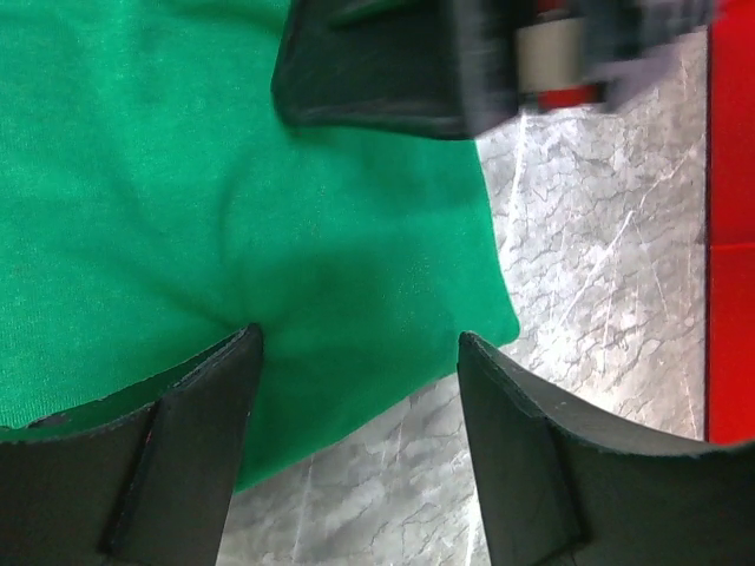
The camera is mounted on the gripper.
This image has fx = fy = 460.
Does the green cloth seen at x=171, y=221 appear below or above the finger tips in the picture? above
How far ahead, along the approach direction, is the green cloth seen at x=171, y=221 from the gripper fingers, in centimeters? 2
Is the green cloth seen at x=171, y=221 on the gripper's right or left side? left
